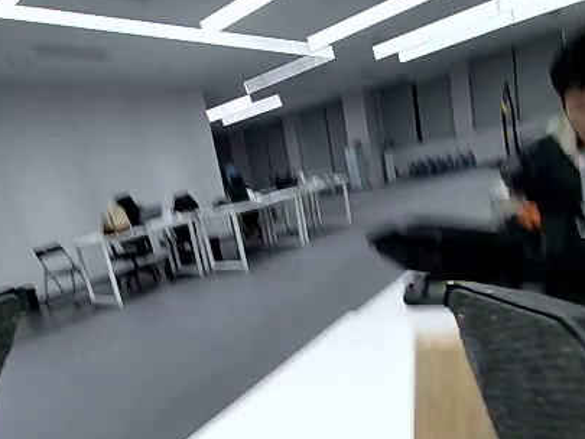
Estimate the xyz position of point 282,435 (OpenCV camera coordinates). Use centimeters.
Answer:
(-1.1, 24.3, 46.4)

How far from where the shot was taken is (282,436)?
0.46 m

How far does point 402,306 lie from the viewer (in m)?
0.80

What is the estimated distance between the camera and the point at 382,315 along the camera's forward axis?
2.537ft

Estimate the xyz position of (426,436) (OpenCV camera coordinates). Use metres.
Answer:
(0.062, 0.100, 0.194)

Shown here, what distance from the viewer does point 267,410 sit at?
20.52 inches

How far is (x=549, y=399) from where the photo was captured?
0.07 meters

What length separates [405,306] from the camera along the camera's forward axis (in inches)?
31.32

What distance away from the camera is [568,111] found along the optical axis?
4.382ft

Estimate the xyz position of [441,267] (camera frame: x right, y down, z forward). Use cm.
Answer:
(9.9, 3.3, 29.8)

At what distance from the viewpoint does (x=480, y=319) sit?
3.37 inches

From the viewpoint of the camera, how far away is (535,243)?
11.18 inches
